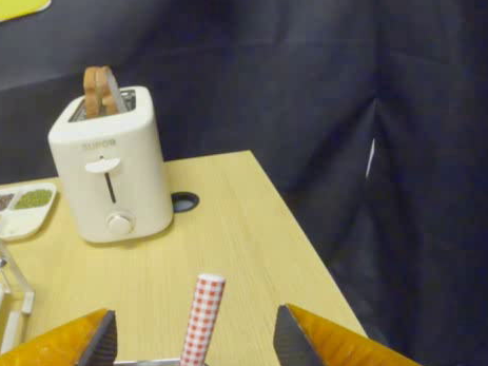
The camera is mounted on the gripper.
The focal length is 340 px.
> If a grasp were aimed at the exact centre of this view, on which side of the white toaster would the gripper close, right or left?
right
> Would the white toaster be cut away before the middle if you cropped the photo bit by bit from its right side?
no
